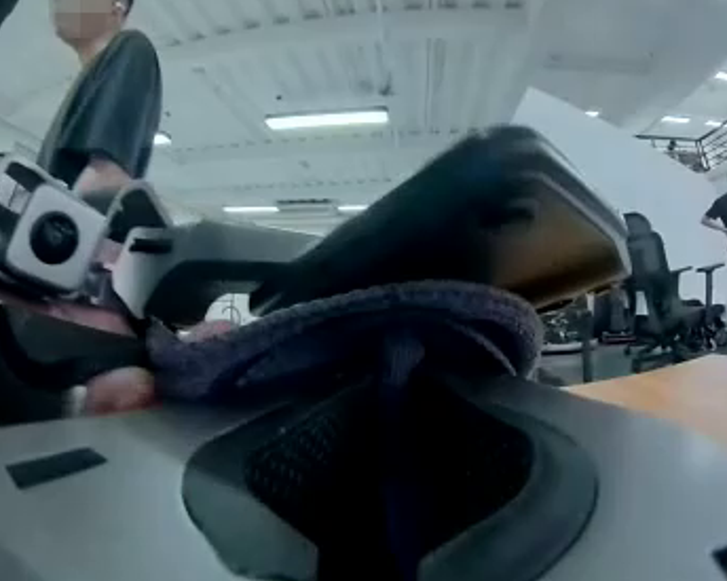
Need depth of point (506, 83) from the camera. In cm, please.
212.2 cm
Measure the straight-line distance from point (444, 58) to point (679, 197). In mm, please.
4030 mm
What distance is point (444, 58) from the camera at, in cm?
213.8 cm
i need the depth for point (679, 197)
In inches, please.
123.1 in
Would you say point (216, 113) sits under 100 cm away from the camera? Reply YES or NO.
NO
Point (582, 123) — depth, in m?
3.289 m
